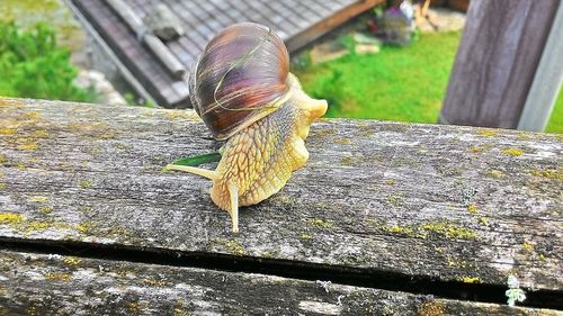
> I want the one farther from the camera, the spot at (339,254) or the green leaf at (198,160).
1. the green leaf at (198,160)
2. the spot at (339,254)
1.
